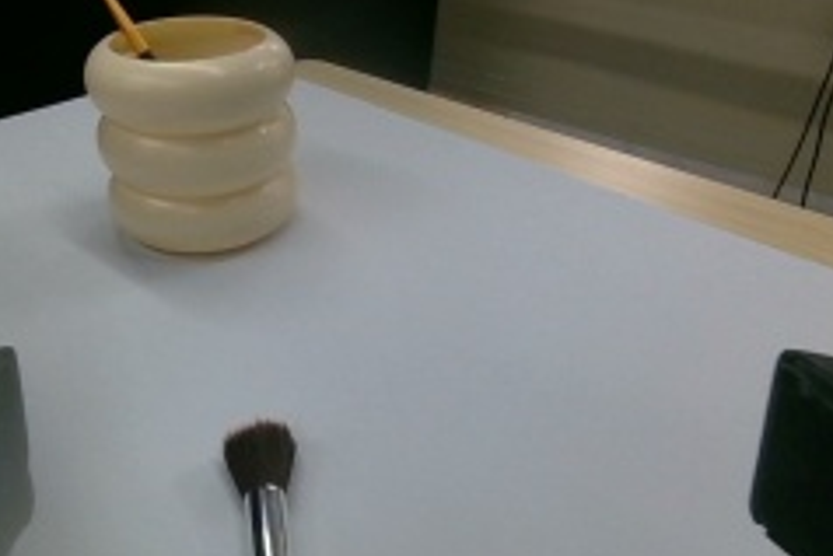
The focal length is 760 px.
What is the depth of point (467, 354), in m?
0.32
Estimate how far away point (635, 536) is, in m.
0.24
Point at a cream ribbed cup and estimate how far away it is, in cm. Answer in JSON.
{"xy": [194, 141], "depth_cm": 35.4}
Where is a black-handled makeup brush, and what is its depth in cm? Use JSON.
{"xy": [257, 445], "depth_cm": 26.0}
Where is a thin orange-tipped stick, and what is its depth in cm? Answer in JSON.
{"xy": [117, 12], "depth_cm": 37.9}
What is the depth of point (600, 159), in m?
0.53
